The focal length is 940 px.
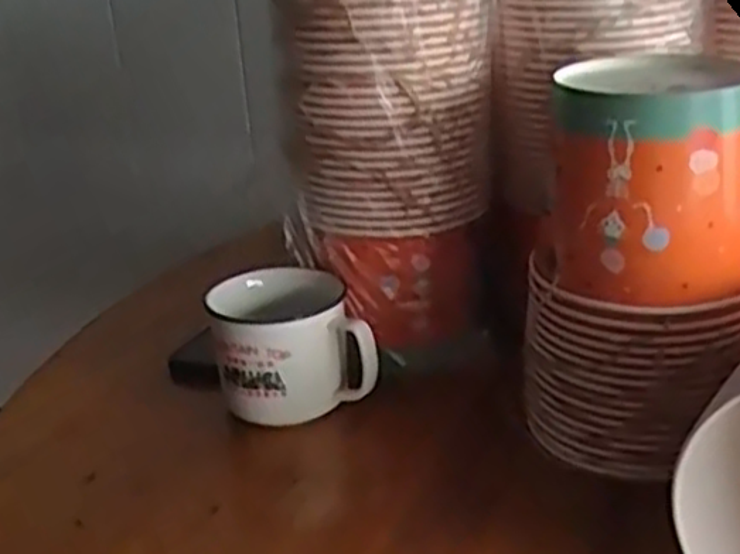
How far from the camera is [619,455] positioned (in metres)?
0.612

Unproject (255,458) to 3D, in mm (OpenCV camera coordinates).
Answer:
(-86, 136, 703)

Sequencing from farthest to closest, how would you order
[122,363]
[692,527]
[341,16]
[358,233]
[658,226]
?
[122,363], [358,233], [341,16], [658,226], [692,527]

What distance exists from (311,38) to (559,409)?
315 mm

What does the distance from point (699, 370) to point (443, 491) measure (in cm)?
18.4

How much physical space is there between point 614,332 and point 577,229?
2.73 inches

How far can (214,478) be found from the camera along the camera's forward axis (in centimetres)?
68.6

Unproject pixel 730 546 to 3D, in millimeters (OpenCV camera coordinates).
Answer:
(187, 140, 480)

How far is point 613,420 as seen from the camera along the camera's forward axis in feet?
1.961

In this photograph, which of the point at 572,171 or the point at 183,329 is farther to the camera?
the point at 183,329

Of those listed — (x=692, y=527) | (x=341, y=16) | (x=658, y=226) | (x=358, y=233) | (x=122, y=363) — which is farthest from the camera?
(x=122, y=363)

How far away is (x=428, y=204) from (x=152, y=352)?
322 mm

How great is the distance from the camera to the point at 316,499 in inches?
25.40

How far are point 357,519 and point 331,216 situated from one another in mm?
239

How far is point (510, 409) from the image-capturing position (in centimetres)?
69.3

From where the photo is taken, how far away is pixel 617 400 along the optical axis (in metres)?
0.597

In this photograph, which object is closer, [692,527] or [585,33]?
[692,527]

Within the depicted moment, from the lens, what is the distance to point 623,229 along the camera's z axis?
1.861 feet

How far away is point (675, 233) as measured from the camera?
0.562m

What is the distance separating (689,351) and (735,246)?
0.231 ft

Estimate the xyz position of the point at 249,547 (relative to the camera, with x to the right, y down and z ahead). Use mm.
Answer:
(-76, 171, 595)

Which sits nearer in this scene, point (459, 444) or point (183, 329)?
point (459, 444)

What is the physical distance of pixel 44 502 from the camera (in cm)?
63.2
